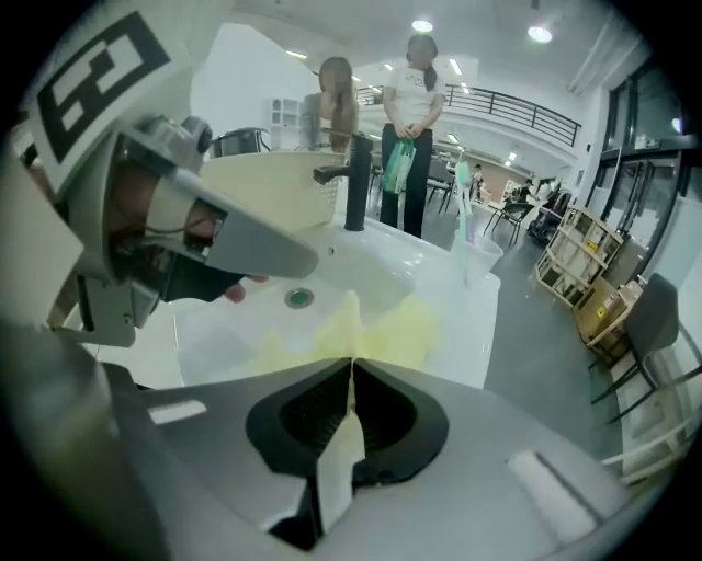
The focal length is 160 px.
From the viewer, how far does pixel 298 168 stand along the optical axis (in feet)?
0.75

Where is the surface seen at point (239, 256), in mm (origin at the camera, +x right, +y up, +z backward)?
(-59, 10, -74)

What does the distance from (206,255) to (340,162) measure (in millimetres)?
308

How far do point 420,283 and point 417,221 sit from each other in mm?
1097

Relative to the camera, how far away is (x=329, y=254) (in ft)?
0.94

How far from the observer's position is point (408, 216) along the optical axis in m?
1.16

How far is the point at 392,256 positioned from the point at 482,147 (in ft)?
19.77

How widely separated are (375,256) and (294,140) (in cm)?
421.1

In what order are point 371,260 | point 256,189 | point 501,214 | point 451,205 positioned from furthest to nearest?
point 451,205 → point 501,214 → point 371,260 → point 256,189

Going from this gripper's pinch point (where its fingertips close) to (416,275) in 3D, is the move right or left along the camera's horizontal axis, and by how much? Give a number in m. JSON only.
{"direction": "right", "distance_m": 0.103}

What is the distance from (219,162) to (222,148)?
9.554ft

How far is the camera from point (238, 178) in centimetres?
17.3

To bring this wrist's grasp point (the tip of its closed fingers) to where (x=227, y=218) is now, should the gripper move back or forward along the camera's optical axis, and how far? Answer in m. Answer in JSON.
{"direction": "back", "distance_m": 0.046}

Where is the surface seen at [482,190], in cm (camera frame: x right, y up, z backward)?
(357.4, 244.4, -363.8)

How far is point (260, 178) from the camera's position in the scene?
0.20m

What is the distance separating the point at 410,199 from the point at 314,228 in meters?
1.00

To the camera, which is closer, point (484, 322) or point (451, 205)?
point (484, 322)

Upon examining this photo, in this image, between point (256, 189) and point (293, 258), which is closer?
point (293, 258)

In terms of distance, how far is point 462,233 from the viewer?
0.640 feet

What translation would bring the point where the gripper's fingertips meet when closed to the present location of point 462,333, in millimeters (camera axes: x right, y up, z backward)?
(133, -13, -61)

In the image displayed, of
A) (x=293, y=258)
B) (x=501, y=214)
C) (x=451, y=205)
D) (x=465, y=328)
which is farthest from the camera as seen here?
(x=451, y=205)

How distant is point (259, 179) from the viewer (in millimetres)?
195

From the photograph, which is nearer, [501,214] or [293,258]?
[293,258]

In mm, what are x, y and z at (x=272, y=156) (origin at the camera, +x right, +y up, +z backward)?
(-115, 170, -187)

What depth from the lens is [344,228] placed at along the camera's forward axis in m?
0.34

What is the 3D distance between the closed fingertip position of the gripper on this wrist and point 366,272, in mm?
172

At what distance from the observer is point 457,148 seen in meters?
3.80
